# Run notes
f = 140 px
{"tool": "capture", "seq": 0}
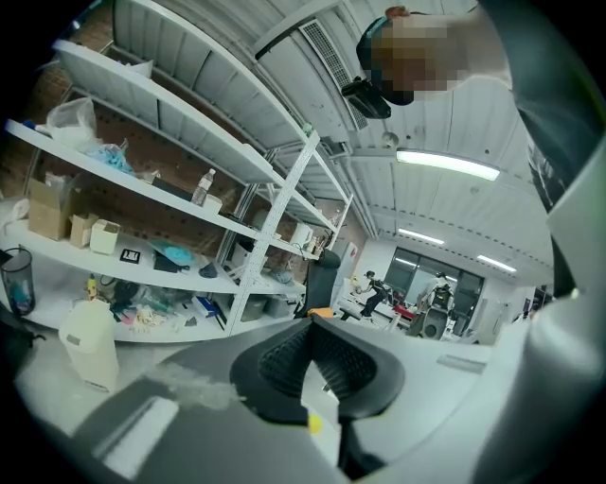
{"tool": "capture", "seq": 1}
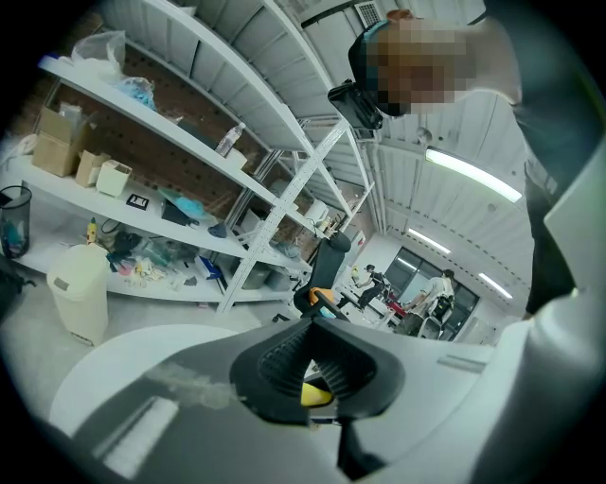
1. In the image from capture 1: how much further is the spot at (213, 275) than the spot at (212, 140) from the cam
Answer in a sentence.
Depth-wise, the spot at (213, 275) exceeds the spot at (212, 140) by 0.50 meters.
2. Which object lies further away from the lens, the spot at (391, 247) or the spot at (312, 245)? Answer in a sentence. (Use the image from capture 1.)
Out of the spot at (391, 247) and the spot at (312, 245), the one further from the camera is the spot at (391, 247).
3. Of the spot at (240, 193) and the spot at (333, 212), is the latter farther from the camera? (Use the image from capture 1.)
yes
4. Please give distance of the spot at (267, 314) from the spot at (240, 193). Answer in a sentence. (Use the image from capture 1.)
The straight-line distance between the spot at (267, 314) and the spot at (240, 193) is 1.21 meters.
